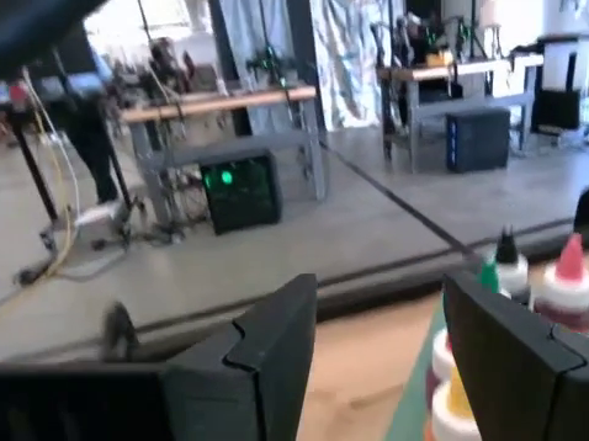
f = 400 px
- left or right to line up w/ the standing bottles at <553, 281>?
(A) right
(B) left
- A
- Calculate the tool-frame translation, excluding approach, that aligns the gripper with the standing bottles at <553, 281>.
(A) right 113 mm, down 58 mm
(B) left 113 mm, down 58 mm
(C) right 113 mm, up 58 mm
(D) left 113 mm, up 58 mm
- A
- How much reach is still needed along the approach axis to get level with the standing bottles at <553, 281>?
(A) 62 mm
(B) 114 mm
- B
